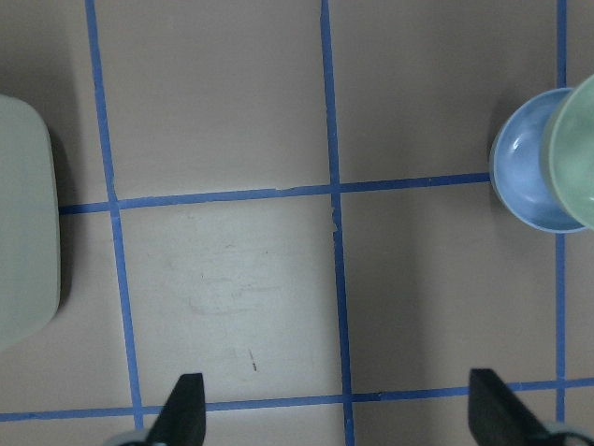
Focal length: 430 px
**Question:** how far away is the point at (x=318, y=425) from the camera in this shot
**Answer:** I'd estimate 49.5 centimeters.

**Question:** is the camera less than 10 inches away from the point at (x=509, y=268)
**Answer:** no

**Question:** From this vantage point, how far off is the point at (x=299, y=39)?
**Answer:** Maybe 45.0 centimeters.

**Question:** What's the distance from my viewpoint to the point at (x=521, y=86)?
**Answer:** 45.2 centimeters or so.

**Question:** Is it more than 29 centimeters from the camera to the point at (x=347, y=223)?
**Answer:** yes

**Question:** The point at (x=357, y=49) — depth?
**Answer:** It's about 45.0 centimeters away.

